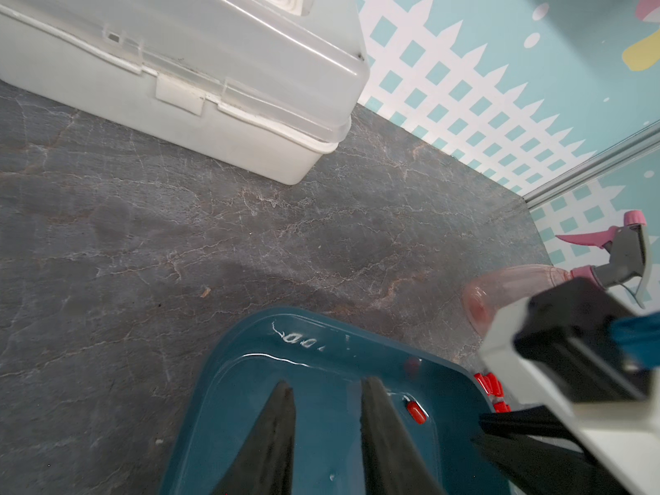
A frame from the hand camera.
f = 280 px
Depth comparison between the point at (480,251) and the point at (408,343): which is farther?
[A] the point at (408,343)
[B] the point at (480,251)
B
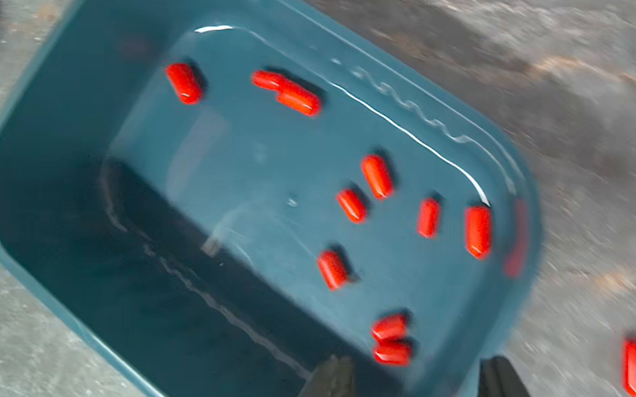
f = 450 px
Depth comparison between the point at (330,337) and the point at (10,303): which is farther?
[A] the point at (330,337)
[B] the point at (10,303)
B
